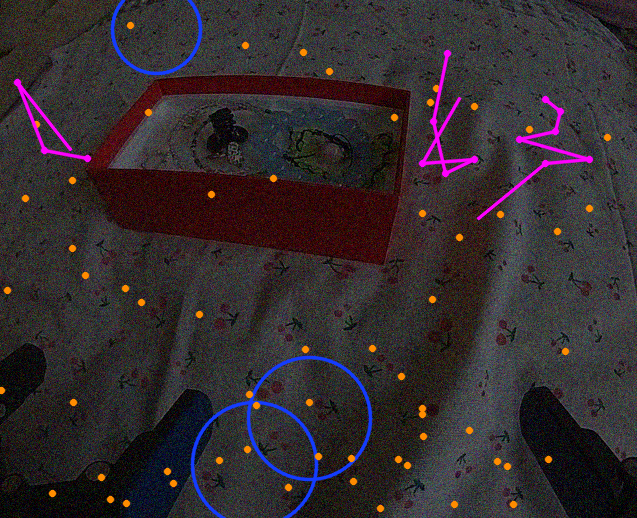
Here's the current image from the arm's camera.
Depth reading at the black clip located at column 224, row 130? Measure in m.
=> Around 0.200 m.
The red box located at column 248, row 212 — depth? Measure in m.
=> Around 0.186 m.
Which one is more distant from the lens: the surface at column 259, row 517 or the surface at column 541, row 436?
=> The surface at column 259, row 517.
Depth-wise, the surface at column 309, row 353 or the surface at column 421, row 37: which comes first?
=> The surface at column 309, row 353.
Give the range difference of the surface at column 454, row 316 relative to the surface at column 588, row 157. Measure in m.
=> Around -0.056 m.
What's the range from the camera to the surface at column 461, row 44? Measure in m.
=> Around 0.307 m.
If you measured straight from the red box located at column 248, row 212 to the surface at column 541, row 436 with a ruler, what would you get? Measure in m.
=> Around 0.161 m.
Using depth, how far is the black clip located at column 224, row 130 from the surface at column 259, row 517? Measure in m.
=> Around 0.203 m.
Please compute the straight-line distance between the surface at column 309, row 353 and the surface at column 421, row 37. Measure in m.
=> Around 0.322 m.
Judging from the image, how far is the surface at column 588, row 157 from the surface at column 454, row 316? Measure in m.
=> Around 0.193 m.
